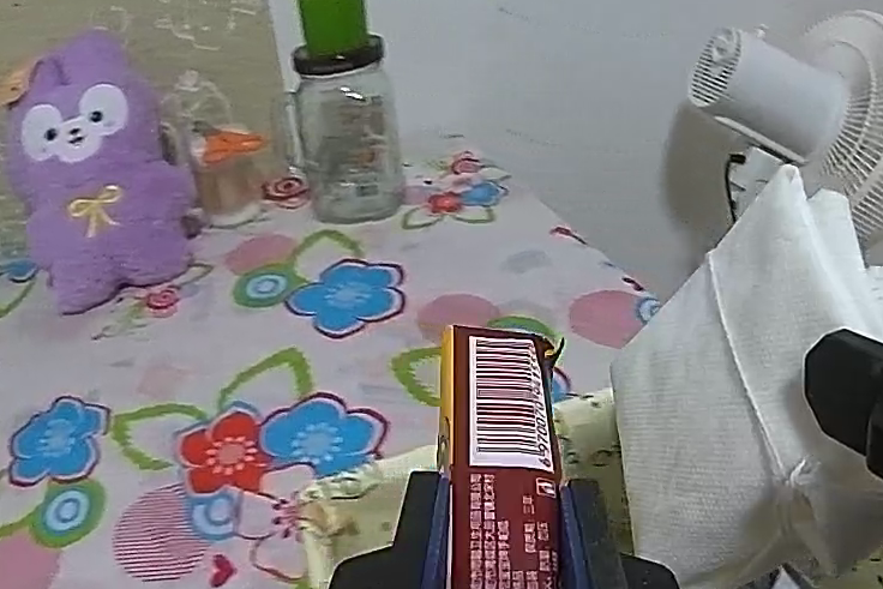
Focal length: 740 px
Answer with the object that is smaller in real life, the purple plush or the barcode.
The barcode
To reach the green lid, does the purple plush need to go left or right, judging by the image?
Right
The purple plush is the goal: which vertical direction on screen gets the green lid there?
Down
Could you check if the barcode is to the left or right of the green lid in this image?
Right
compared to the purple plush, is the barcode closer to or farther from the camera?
Closer
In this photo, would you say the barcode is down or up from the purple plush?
Down
